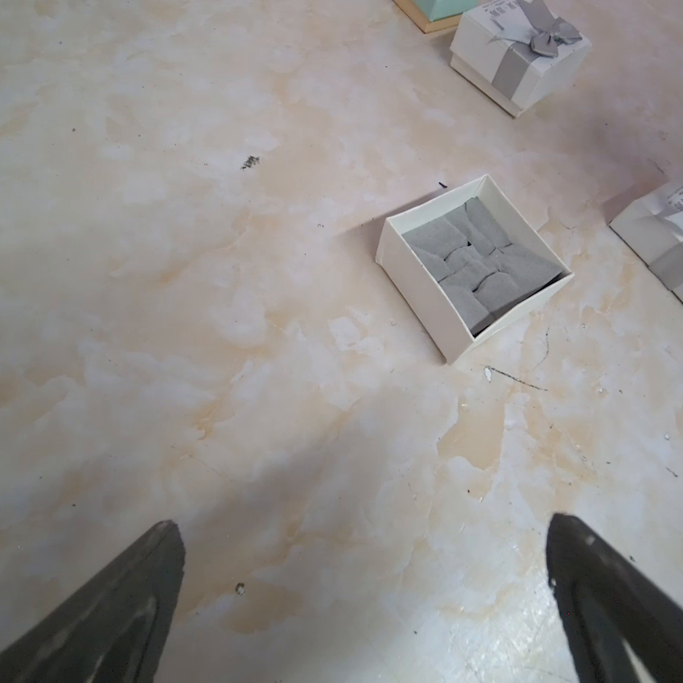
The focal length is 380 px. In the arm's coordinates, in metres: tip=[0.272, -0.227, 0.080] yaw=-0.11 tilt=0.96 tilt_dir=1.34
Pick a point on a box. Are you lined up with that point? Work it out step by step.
Box: at (396, 257)
Where the gripper would land, going straight down: (333, 542)
Offset right in the picture ≈ 0.028 m
Offset up in the picture ≈ 0.125 m
Picture right, in the arm's axes = (cos(yaw), sin(yaw)) = (cos(-0.11), sin(-0.11)) = (0.994, -0.110)
Picture up, in the arm's axes = (-sin(yaw), cos(yaw)) = (0.110, 0.994)
Move = offset right × picture right + offset up × picture up = 0.028 × (0.994, -0.110) + 0.125 × (0.110, 0.994) = (0.042, 0.121) m
New position = tip + move = (0.272, -0.227) + (0.042, 0.121) = (0.314, -0.106) m
Length of the move = √(0.042² + 0.121²) = 0.128 m
Lined up (within 0.02 m)? 0.128 ≥ 0.02, so no
